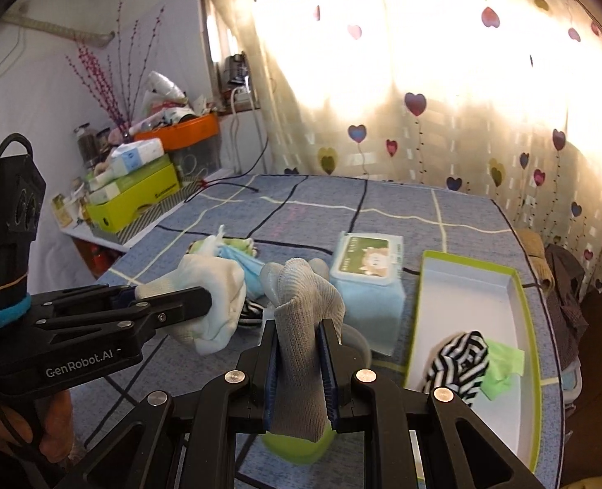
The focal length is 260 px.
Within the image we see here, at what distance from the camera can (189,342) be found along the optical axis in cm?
14.4

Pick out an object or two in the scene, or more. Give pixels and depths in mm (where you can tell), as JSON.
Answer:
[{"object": "green lidded cup", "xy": [297, 443], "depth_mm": 133}, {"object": "green cloth", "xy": [504, 369]}, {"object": "striped sock", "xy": [459, 360], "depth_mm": 187}, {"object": "white glove", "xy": [214, 295], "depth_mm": 153}, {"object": "wet wipes pack", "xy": [366, 274], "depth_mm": 242}, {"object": "grey glove", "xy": [305, 299], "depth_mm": 105}]

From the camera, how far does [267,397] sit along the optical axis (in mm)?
69

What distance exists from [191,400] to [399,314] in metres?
0.202

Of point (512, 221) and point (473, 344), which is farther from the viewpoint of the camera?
point (512, 221)

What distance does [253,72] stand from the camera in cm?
55.2

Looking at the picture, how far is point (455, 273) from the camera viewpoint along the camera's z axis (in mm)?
315

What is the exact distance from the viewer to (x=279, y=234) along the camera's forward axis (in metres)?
0.445

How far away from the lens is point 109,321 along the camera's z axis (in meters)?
0.092

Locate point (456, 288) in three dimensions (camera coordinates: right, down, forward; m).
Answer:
(0.215, 0.057, 0.300)

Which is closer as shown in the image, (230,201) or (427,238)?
(427,238)

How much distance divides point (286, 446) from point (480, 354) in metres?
0.193

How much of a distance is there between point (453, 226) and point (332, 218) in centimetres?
23.8

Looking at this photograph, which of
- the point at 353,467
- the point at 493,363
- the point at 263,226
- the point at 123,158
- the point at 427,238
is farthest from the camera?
the point at 123,158

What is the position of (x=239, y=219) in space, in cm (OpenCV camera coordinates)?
(-12.6, -5.3, 51.4)

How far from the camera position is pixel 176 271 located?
0.156 metres

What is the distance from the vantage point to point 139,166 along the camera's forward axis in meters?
0.564

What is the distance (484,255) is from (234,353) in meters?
0.405
